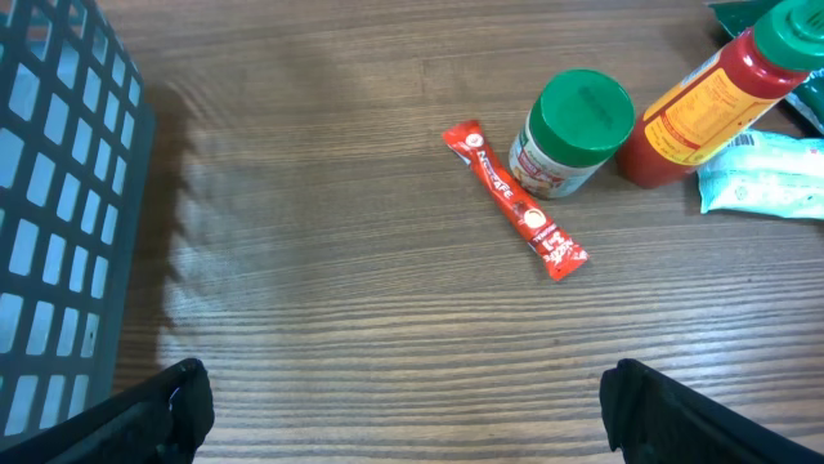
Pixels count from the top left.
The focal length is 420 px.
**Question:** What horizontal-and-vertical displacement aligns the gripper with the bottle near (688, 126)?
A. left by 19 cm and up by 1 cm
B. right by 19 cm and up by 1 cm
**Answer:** B

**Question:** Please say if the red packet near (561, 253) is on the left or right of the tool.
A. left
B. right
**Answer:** B

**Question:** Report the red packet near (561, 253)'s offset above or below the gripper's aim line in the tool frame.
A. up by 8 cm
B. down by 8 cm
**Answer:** B

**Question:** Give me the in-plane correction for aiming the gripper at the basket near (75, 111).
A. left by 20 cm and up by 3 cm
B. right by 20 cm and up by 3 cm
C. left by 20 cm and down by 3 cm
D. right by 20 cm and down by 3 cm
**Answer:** A

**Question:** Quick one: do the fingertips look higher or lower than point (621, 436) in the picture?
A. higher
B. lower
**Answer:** A

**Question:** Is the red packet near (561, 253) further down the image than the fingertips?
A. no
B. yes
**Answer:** A

